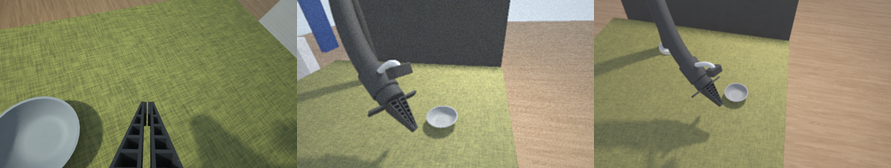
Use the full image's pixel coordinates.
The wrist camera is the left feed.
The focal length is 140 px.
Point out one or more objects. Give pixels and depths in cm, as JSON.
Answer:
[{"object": "bowl", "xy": [38, 133], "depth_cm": 16.2}]

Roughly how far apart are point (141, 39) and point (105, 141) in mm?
184

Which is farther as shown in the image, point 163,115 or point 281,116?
point 281,116

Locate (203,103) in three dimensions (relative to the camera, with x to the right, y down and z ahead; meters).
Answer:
(0.089, 0.031, 0.218)

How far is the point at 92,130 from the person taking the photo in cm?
17.7

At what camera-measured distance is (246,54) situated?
0.283 meters

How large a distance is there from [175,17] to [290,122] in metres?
0.287

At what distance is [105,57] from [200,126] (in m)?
0.185

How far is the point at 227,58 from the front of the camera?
0.269 m

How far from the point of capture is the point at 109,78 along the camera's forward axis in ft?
0.697

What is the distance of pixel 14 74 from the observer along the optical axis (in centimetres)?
19.2

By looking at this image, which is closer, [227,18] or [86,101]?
[86,101]

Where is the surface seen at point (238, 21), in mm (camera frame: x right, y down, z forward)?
(218, -151, 328)

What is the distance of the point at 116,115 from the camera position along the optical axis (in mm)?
190

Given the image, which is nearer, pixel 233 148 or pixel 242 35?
pixel 233 148

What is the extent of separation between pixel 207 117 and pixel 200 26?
0.663 feet

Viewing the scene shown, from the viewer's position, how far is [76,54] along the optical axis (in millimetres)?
222

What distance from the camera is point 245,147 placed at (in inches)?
7.78
